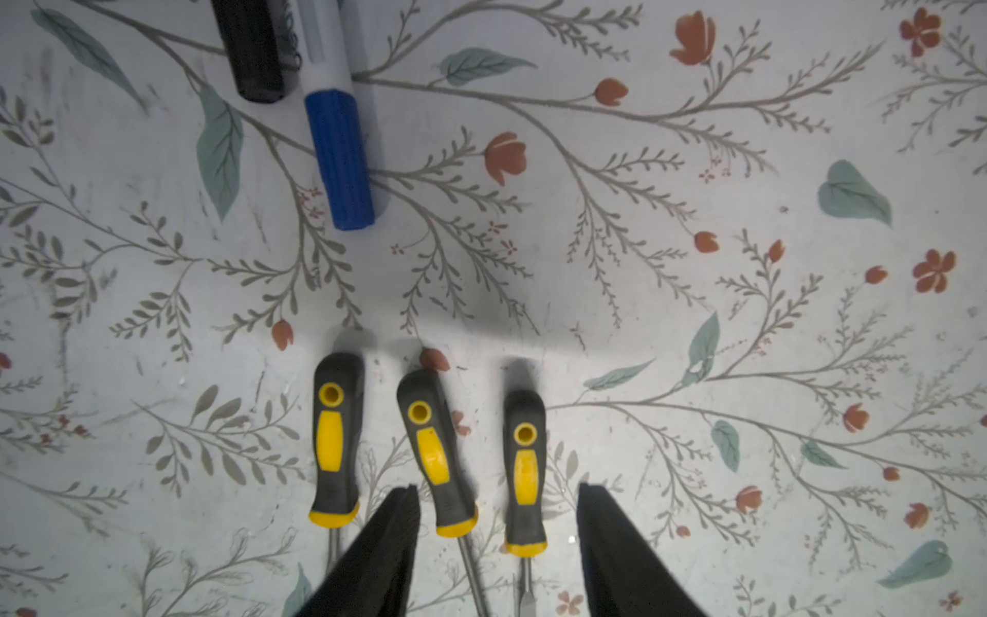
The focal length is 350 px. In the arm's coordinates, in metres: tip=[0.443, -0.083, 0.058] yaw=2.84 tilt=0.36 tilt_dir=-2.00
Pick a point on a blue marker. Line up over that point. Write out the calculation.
Blue marker: at (324, 73)
Spot straight below the gripper: (488, 432)
Gap right in the image ≈ -0.048 m
Gap up in the image ≈ 0.113 m
Image right, in the arm's axes = (cos(yaw), sin(yaw)) = (cos(2.84), sin(2.84)) = (-0.955, 0.297)
Image up, in the arm's axes = (-sin(yaw), cos(yaw)) = (-0.297, -0.955)
Move = gap right × image right + gap up × image up = -0.048 × (-0.955, 0.297) + 0.113 × (-0.297, -0.955) = (0.012, -0.122) m
Goal = tip + move = (0.443, -0.083) + (0.012, -0.122) = (0.455, -0.205) m
Length of the move = √(0.012² + (-0.122)²) = 0.123 m
Lined up before the move (within 0.02 m)? 0.123 ≥ 0.02, so no
